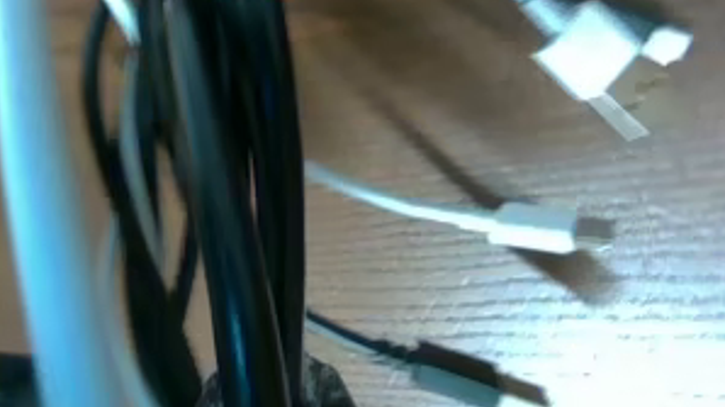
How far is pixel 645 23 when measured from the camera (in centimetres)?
20.5

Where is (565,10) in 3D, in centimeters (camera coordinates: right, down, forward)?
(5.2, -5.0, 21.2)

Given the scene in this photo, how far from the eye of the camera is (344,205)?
0.26 m

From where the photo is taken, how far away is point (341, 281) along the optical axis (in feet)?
0.86

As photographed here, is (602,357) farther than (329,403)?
Yes

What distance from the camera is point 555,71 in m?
0.22

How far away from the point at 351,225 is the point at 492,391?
6.5cm

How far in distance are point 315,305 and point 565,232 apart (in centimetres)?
8.7

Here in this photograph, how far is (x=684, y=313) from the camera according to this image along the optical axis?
8.48 inches

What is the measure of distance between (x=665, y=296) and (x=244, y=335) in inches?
6.62

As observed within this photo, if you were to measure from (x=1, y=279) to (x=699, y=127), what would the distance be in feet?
0.95

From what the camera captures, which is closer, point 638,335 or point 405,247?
point 638,335

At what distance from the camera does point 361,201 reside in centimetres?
25.2

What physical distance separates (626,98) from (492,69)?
1.40 inches

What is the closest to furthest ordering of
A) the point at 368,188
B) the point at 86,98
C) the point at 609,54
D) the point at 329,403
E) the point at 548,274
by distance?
the point at 329,403 < the point at 609,54 < the point at 548,274 < the point at 368,188 < the point at 86,98

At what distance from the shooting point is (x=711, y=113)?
20.3cm

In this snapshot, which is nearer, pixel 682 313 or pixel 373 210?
pixel 682 313

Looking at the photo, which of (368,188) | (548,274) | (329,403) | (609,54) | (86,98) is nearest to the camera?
(329,403)

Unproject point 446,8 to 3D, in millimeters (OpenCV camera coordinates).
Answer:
(23, -56, 227)

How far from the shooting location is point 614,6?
20.8cm

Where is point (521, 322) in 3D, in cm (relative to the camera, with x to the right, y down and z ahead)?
(4.5, 3.4, 23.6)

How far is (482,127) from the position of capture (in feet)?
0.75
